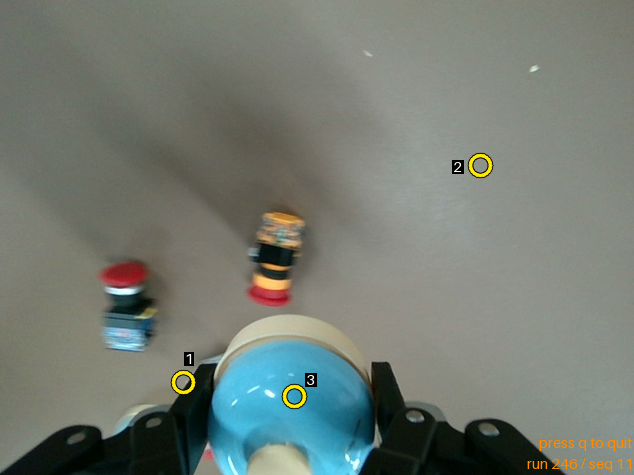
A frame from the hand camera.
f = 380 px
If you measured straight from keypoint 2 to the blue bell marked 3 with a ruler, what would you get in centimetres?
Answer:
About 26.2 centimeters
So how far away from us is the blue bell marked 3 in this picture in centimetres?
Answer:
About 11.8 centimeters
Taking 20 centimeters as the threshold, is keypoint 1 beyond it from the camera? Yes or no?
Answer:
Yes
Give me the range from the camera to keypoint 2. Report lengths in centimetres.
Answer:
About 31.2 centimeters
